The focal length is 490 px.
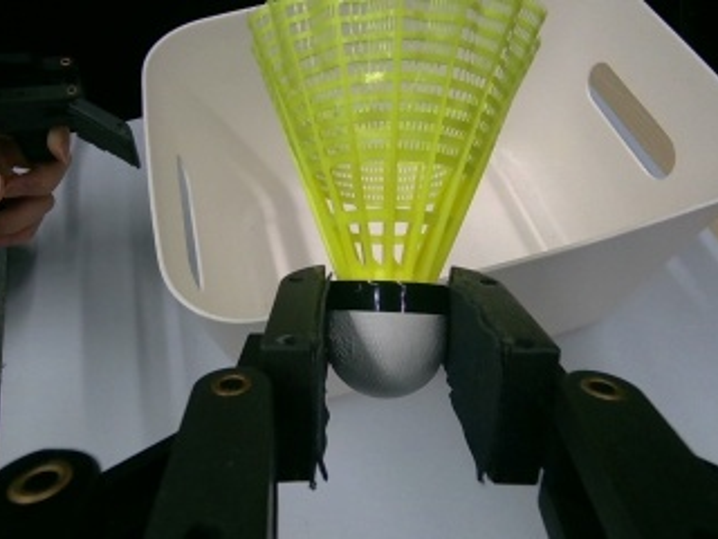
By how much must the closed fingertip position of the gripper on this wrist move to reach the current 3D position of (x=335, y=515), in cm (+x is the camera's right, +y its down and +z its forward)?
(-1.7, 13.0, 15.8)

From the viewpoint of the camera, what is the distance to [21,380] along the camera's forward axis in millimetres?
307

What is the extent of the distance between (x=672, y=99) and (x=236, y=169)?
0.256 metres

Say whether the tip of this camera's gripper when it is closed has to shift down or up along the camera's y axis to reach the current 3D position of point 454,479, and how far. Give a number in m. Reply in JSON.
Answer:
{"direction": "down", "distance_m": 0.113}

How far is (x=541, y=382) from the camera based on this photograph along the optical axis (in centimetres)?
7.1

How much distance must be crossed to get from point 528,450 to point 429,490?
8.84 inches

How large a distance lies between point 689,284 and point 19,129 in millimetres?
425

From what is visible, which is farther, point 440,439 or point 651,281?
point 651,281

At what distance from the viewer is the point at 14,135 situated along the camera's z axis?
253 mm

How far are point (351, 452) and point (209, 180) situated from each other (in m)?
0.184

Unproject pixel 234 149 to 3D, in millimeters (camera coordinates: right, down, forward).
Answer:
(-83, -80, 321)

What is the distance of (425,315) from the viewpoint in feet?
0.304

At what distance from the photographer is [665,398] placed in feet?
0.994

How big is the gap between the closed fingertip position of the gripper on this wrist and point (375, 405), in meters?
0.203

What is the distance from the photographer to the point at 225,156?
318mm

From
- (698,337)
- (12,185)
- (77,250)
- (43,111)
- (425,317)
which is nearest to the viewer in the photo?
(425,317)

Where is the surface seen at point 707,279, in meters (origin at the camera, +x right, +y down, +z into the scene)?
(0.239, 0.007, 0.343)

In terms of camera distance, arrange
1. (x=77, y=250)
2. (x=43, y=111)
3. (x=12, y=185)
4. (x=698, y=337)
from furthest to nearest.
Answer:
1. (x=77, y=250)
2. (x=698, y=337)
3. (x=12, y=185)
4. (x=43, y=111)

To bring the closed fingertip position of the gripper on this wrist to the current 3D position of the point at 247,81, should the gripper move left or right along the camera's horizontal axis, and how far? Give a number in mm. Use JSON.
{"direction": "left", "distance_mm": 71}

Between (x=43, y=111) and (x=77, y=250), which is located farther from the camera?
(x=77, y=250)

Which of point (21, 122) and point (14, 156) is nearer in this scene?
point (21, 122)

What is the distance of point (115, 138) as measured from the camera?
24.0 centimetres

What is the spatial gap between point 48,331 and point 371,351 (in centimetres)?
31.7

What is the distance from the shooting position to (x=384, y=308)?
92 mm

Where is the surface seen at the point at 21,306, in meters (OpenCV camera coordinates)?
(-0.238, 0.026, 0.332)

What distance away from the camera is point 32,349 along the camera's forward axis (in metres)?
0.317
